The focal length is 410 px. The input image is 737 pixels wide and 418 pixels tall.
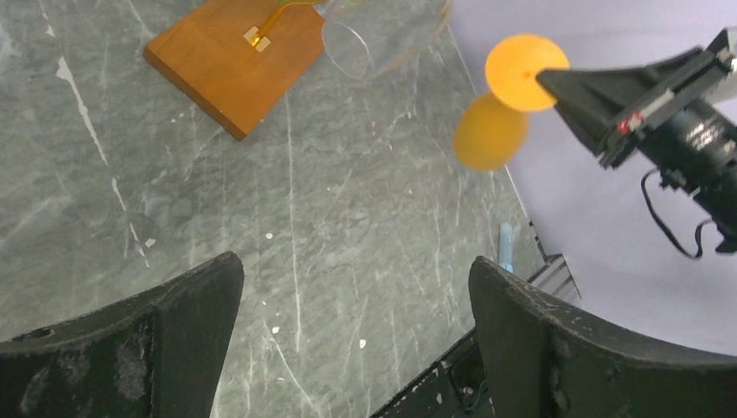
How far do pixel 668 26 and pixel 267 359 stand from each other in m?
0.669

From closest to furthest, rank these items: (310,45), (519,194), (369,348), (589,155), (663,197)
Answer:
(369,348)
(310,45)
(663,197)
(589,155)
(519,194)

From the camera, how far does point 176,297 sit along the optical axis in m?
0.099

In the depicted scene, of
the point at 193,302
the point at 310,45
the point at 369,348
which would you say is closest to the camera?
the point at 193,302

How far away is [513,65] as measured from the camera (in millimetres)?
366

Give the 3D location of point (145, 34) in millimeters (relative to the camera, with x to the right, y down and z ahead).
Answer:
(-218, -170, 404)

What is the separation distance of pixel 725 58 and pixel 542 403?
1.118 ft

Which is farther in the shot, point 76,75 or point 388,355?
point 388,355

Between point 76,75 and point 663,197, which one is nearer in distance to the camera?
point 76,75

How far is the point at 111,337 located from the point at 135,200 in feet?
1.069

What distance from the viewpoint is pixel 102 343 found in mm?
72

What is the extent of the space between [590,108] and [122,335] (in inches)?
14.10

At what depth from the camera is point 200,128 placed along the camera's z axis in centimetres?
41.3

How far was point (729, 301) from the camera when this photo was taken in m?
0.601

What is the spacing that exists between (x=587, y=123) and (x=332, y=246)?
0.283m

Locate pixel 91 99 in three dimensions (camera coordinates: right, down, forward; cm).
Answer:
(-24.1, -9.6, 36.0)

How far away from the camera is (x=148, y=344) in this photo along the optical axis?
0.283 ft

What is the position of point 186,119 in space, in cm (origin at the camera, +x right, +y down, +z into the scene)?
(-17.9, -8.8, 40.7)

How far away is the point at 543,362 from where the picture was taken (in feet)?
0.276

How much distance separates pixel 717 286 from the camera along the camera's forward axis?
0.607 meters

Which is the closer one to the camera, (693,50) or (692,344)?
(693,50)

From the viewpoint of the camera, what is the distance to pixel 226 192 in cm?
41.2

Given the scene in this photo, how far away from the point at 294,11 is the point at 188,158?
23.4cm
